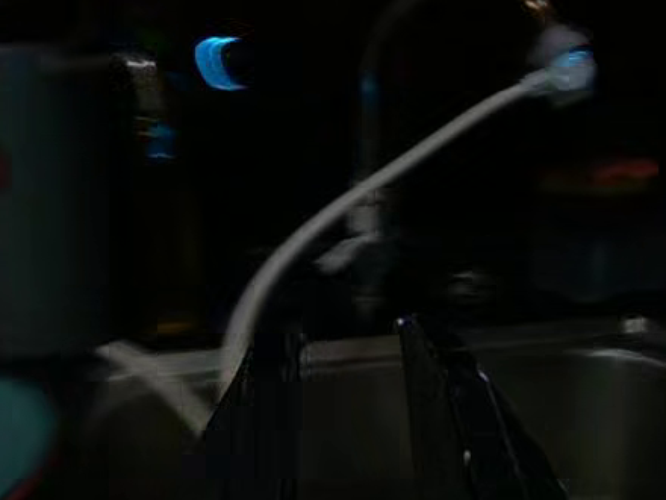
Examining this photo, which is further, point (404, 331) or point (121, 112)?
point (121, 112)

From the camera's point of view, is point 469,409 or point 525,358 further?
point 525,358

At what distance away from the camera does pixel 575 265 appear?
0.649m

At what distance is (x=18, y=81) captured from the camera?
1.481 feet

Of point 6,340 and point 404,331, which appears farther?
point 6,340

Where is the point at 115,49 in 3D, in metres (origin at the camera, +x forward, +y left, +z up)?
(0.495, 0.177, 0.163)

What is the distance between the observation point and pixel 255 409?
0.077 metres

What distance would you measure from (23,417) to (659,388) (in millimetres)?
531

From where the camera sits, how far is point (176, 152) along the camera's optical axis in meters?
0.529

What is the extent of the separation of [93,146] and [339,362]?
0.945 ft

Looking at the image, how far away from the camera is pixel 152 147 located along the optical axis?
526 mm

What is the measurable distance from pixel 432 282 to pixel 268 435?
0.593m

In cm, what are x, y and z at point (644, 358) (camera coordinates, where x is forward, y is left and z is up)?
(58.8, -29.2, -10.2)

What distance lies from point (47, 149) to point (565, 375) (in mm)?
509

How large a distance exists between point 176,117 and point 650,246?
1.629 ft

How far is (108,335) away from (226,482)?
0.506 metres

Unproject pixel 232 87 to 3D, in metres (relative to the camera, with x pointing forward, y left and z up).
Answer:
(0.597, 0.098, 0.158)

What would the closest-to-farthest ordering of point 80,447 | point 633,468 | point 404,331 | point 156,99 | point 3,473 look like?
1. point 404,331
2. point 3,473
3. point 80,447
4. point 156,99
5. point 633,468

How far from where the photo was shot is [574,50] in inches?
19.31

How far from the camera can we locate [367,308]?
62.1 cm

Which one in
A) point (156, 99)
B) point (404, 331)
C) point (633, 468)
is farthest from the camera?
point (633, 468)

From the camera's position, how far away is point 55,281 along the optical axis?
1.616 feet

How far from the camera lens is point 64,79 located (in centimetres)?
46.5
